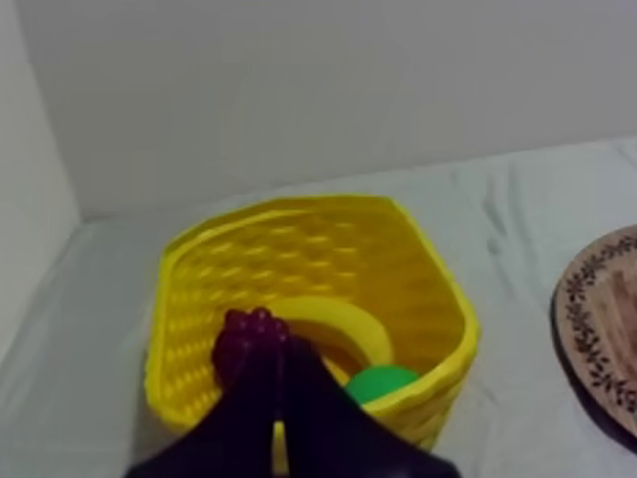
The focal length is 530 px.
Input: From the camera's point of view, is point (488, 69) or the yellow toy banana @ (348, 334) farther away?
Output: point (488, 69)
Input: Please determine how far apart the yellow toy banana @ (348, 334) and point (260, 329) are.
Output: 7.0 cm
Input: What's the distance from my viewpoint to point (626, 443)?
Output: 30.9 cm
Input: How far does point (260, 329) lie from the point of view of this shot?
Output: 38.9 cm
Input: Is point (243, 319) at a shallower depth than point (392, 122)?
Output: yep
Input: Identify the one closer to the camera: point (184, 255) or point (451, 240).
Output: point (184, 255)
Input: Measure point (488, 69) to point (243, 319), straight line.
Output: 50.7 cm
